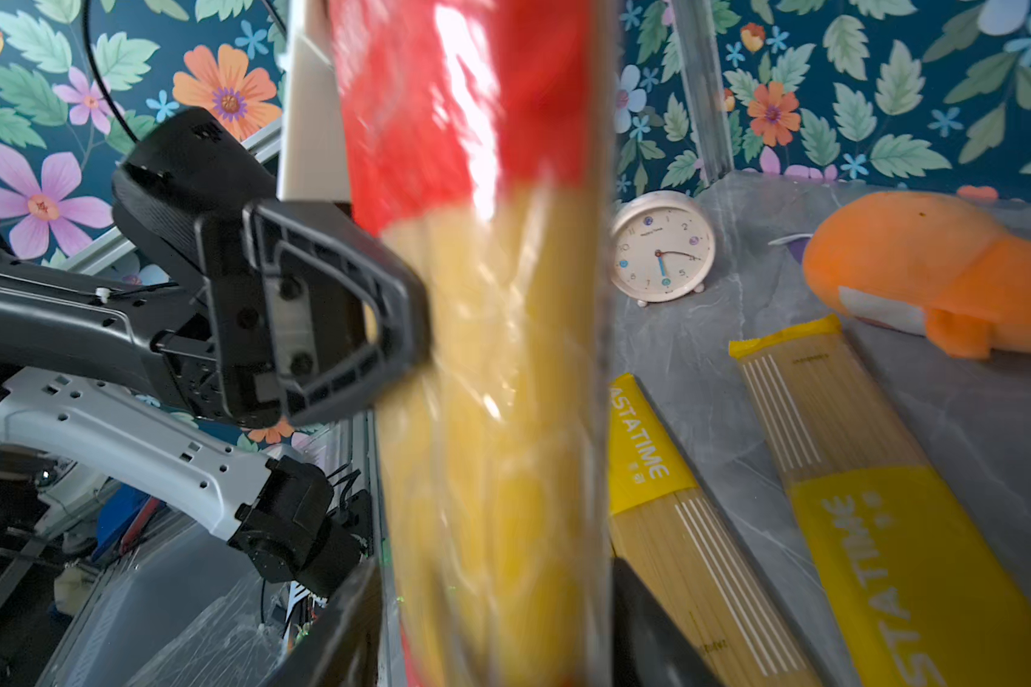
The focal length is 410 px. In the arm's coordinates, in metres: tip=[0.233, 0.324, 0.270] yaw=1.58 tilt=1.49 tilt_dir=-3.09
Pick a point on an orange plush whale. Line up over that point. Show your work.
Orange plush whale: at (916, 263)
Going straight down, the gripper lands: below the image
Offset right in the image ≈ 0.285 m
Offset up in the image ≈ 0.237 m
Image right, in the arm's axes = (cos(yaw), sin(yaw)) = (cos(1.58), sin(1.58)) = (-0.009, 1.000)
Image up, in the arm's axes = (-sin(yaw), cos(yaw)) = (-1.000, -0.009)
Move = offset right × image right + offset up × image up = 0.285 × (-0.009, 1.000) + 0.237 × (-1.000, -0.009) = (-0.240, 0.283) m
New position = tip + move = (0.233, 0.324) + (-0.240, 0.283) = (-0.007, 0.607) m
Length of the move = √((-0.240)² + 0.283²) = 0.371 m
Lined up before moving (within 0.02 m)? 0.371 ≥ 0.02, so no
